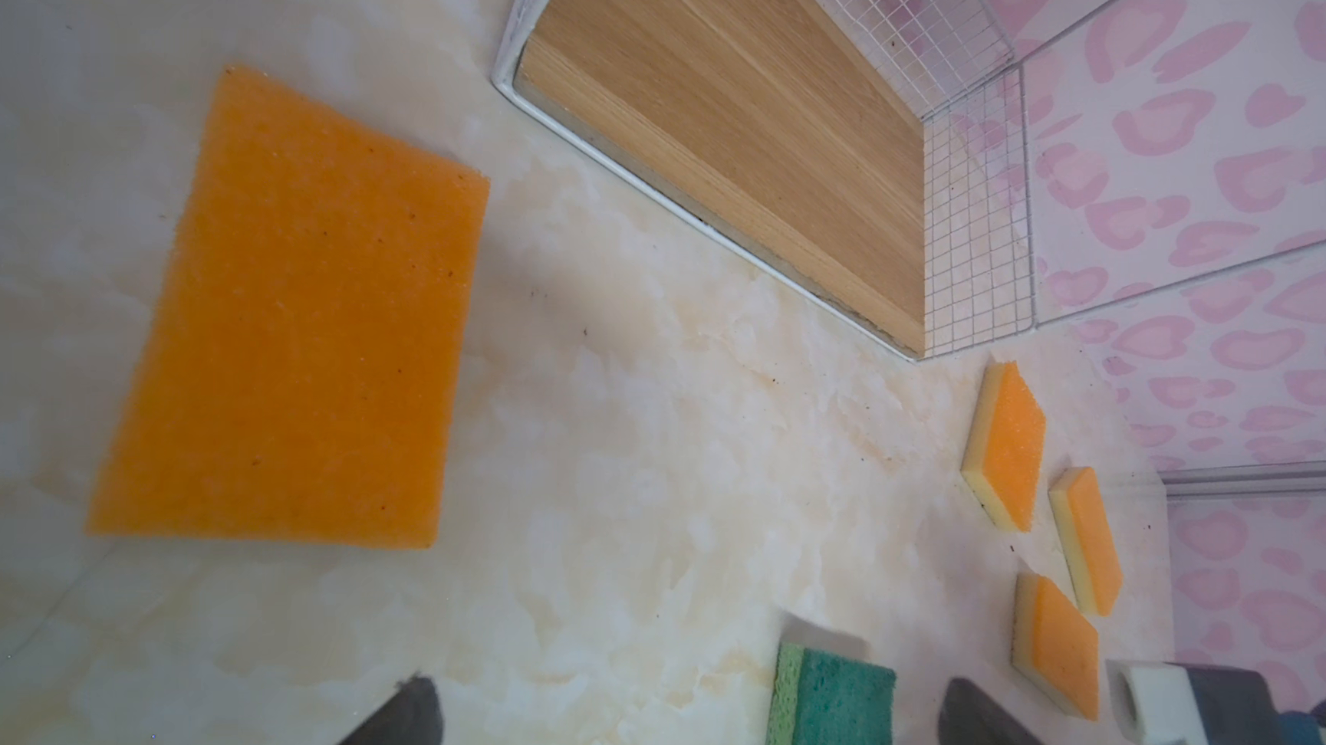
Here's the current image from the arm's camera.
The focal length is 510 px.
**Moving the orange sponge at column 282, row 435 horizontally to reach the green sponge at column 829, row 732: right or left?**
right

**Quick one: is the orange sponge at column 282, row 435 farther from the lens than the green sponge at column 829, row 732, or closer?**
closer

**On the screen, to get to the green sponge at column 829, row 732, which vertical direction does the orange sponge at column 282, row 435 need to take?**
down

